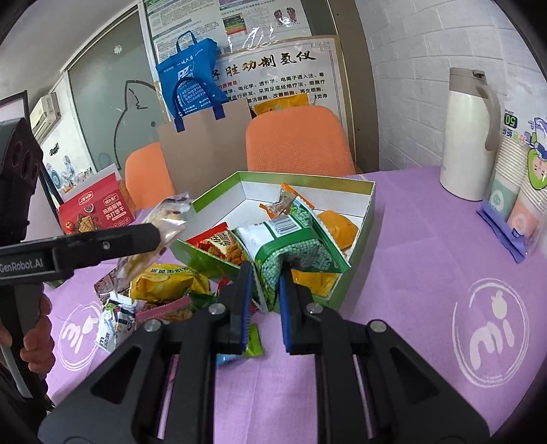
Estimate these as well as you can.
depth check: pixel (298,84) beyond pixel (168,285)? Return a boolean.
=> true
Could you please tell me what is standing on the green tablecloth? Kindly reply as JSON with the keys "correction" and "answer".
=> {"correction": "The tablecloth is purple, not green.", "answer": "An open box, various packages, a white jug and stacked paper cups are on it."}
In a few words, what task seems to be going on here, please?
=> Sorting snacks with a box
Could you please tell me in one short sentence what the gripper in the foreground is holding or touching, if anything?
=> The gripper is holding a green and white package between its black jaws.
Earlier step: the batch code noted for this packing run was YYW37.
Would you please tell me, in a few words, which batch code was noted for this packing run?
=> Batch code YYW37
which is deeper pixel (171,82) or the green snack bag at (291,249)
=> From the camera's viewpoint, the farther of pixel (171,82) and the green snack bag at (291,249) is pixel (171,82).
